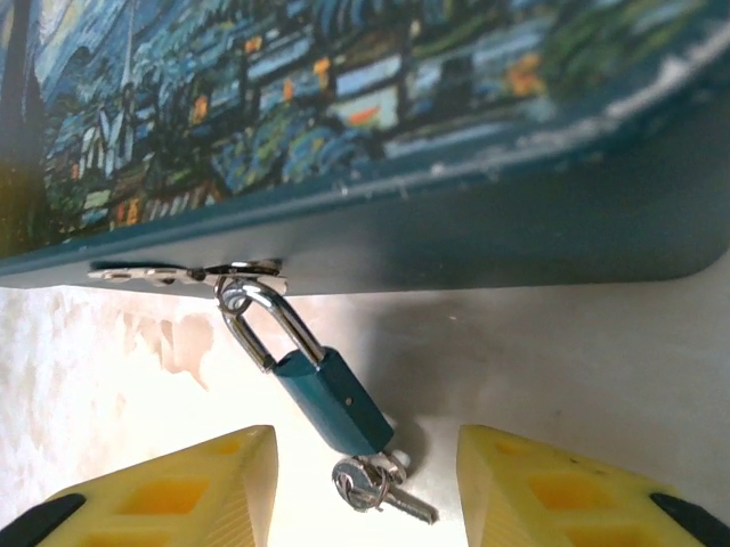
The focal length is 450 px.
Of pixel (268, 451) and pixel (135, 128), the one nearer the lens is pixel (135, 128).
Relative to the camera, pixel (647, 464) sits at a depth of 83 mm.
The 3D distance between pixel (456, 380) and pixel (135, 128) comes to 85 mm.
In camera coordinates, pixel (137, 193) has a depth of 66 mm.
